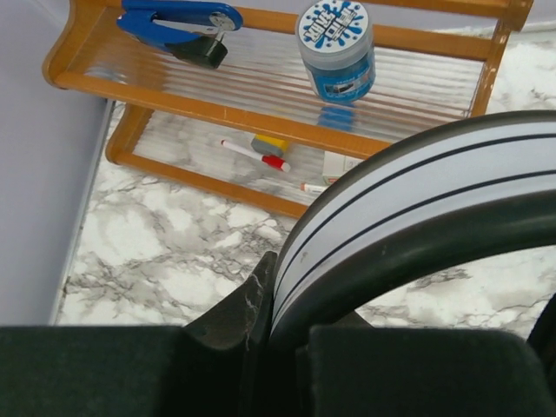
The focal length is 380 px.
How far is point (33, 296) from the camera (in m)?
0.547
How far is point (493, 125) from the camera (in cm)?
7.7
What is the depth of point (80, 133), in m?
0.632
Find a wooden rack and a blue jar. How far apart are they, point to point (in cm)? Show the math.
Wooden rack: at (253, 95), depth ≈ 38.9 cm
Blue jar: at (334, 25), depth ≈ 30.8 cm
Difference across the image ≈ 8.6 cm
Depth difference = 38.9 − 30.8 = 8.1 cm
Distance = √(difference across the image² + depth difference²) = √(8.6² + 8.1²) = 11.8 cm
